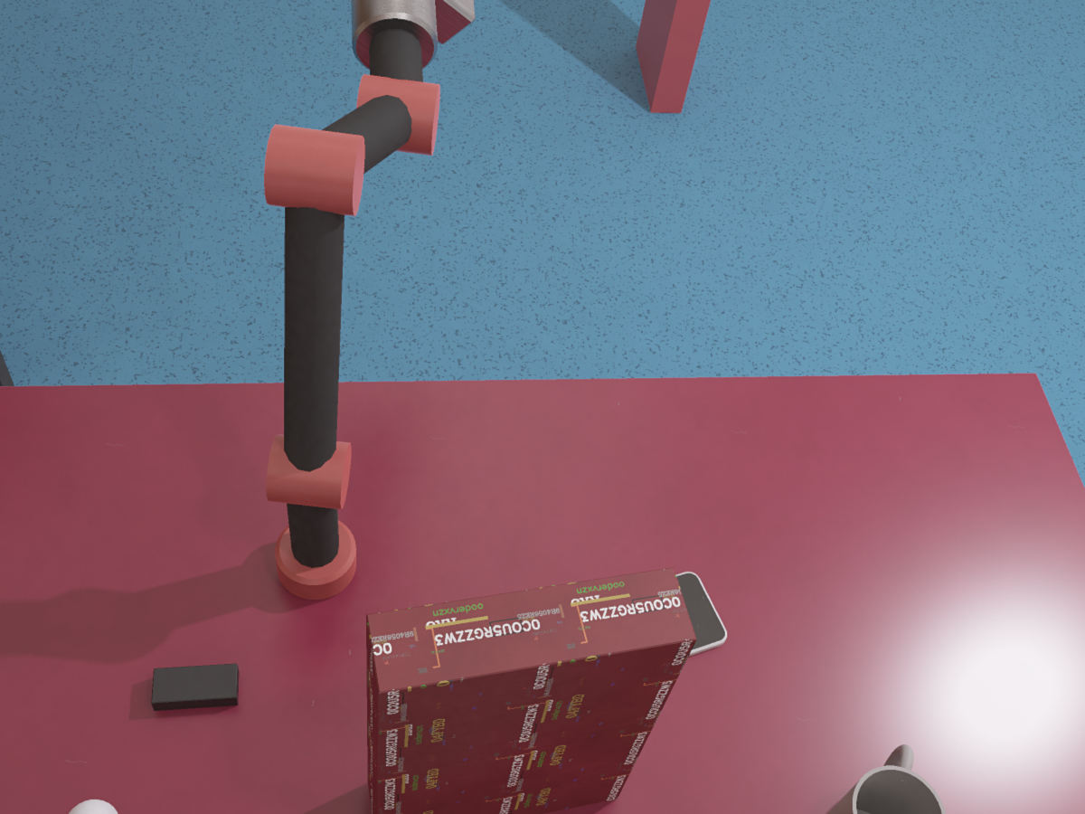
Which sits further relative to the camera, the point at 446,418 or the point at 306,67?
the point at 306,67

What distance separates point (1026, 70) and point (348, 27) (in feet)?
4.927

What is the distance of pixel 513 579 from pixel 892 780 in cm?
35.9

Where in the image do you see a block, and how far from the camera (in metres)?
(195, 686), 0.975 metres

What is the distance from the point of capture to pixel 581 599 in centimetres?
74.4

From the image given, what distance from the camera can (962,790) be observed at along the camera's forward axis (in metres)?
1.016

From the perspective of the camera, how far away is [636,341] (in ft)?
6.944

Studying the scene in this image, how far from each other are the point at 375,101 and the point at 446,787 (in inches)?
19.34

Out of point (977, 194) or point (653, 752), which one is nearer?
point (653, 752)

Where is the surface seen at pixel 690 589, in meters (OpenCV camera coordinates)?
(0.133, 0.164, 1.090)

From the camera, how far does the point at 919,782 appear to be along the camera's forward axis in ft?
3.008

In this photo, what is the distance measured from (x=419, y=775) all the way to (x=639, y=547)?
1.189ft

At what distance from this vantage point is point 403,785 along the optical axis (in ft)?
2.735

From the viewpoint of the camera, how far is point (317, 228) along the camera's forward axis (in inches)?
31.49

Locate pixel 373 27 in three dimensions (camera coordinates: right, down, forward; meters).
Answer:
(-0.129, -0.290, 0.925)

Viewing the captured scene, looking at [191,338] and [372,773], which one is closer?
[372,773]

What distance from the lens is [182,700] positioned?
0.968 m

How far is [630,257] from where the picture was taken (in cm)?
223.4
